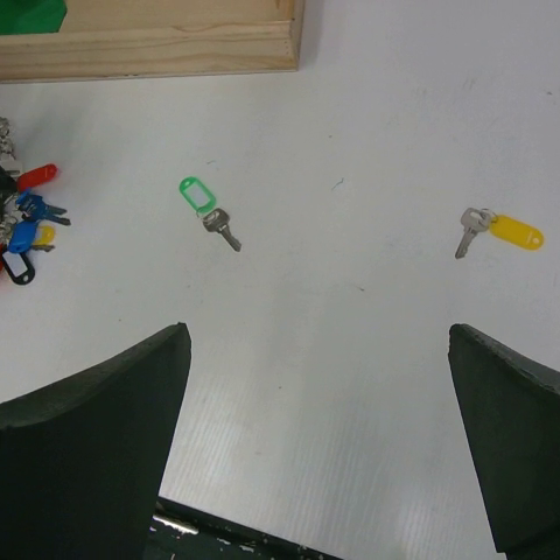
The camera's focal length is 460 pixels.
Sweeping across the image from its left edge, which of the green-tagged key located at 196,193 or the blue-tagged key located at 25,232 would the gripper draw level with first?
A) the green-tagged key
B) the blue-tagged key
B
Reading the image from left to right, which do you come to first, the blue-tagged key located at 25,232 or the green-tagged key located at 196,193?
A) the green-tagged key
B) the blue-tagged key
B
